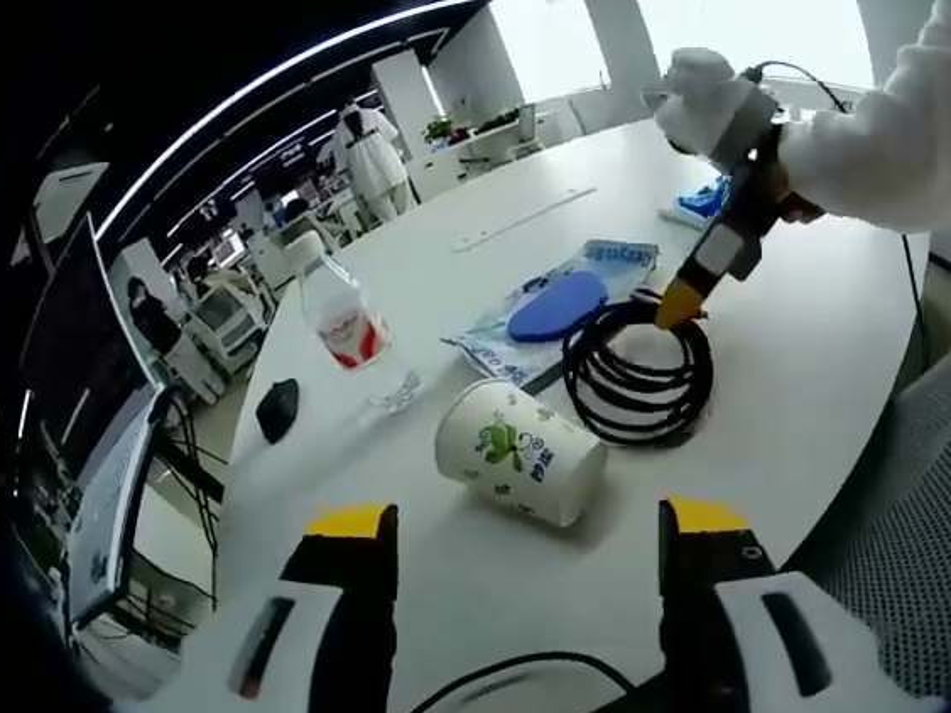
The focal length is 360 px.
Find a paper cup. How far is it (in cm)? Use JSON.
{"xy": [505, 445], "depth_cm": 17.9}
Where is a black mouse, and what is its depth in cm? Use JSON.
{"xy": [276, 411], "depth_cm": 34.4}
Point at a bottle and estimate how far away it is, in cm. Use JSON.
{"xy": [355, 335], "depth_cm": 25.7}
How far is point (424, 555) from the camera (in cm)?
19.8
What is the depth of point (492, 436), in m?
0.184
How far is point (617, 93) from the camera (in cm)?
269.1
